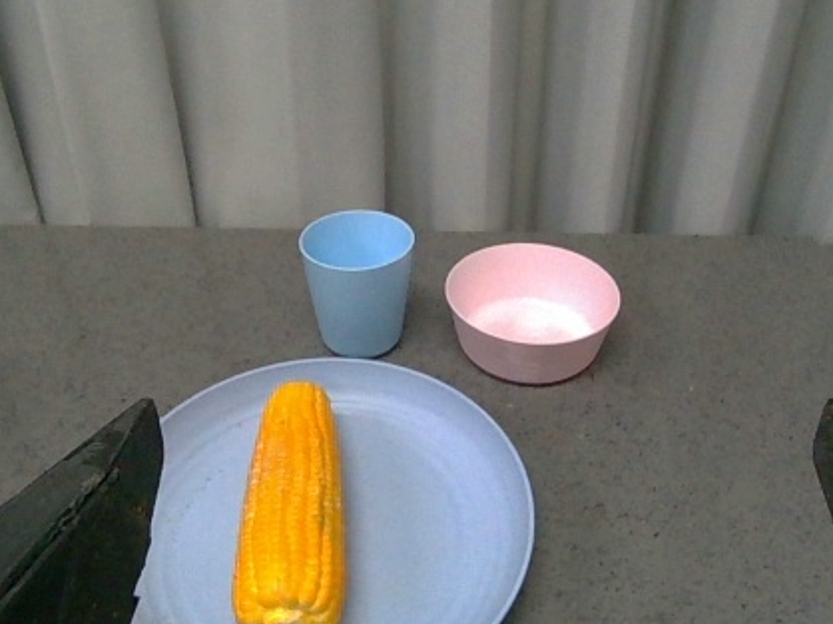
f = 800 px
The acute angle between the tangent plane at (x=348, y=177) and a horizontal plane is 88°.
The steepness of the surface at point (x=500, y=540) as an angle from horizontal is 33°.
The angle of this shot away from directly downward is 54°.
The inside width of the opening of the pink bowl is 11.2 centimeters.
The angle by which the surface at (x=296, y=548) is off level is 13°.
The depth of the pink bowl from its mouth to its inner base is 4.0 centimeters.
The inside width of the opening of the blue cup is 7.2 centimeters.
